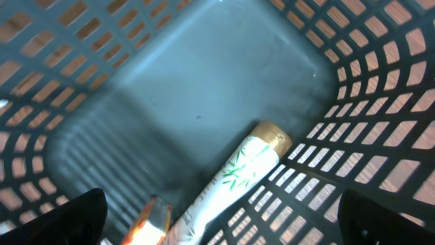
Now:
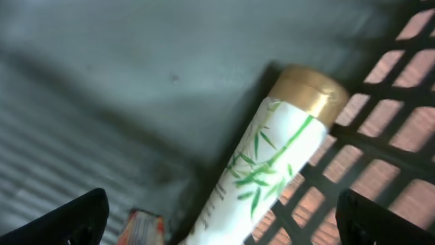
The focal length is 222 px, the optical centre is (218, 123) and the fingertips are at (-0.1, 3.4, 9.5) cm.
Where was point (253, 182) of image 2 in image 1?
[232, 175]
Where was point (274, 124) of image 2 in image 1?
[248, 147]
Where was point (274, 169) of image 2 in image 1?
[245, 170]
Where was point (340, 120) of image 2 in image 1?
[289, 156]
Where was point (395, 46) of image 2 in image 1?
[322, 121]
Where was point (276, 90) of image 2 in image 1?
[253, 131]
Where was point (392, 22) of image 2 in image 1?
[323, 108]
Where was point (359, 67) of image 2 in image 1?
[304, 130]
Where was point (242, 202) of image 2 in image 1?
[225, 184]
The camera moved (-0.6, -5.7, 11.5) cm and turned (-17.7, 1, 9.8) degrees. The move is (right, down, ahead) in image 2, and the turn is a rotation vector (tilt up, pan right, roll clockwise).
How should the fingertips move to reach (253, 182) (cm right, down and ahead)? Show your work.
Match in image 1: (232, 175)
Lens distortion: small
With the camera's turn undone = (232, 175) rotated by (17.7, -1, -9.8) degrees = (230, 103)
Disparity in y = 103 - 182 = -79 px
Pixels from centre = 103 - 123 = -20 px
Depth = (focal length · move down - pixels from centre · move ahead) / disparity = (222 · (-5.7) - (-20) · 11.5) / (-79) = (-1265.4 - (-230)) / (-79) = -1035.4 / (-79) = 13.1 cm
Right of the camera = (x - centre x) · depth / focal length = (253 - 218) · 13.1 / 222 = 2.1 cm
Down from the camera = (y - centre y) · depth / focal length = (182 - 123) · 13.1 / 222 = 3.5 cm
Offset = (right, down, depth) - fingertips = (2.1, 3.5, 13.1) - (-0.1, 3.4, 9.5) = (2.2, 0.1, 3.6) cm
Would the fingertips close on that exact spot? no
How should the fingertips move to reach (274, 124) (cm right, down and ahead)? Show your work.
Match in image 1: (248, 147)
Lens distortion: small
With the camera's turn undone = (248, 147) rotated by (17.7, -1, -9.8) degrees = (242, 73)
Disparity in y = 73 - 124 = -51 px
Pixels from centre = 73 - 123 = -50 px
Depth = (focal length · move down - pixels from centre · move ahead) / disparity = (222 · (-5.7) - (-50) · 11.5) / (-51) = (-1265.4 - (-575)) / (-51) = -690.4 / (-51) = 13.5 cm
Right of the camera = (x - centre x) · depth / focal length = (274 - 218) · 13.5 / 222 = 3.4 cm
Down from the camera = (y - centre y) · depth / focal length = (124 - 123) · 13.5 / 222 = 0.1 cm
Offset = (right, down, depth) - fingertips = (3.4, 0.1, 13.5) - (-0.1, 3.4, 9.5) = (3.5, -3.3, 4.0) cm
Would the fingertips close on that exact spot? no
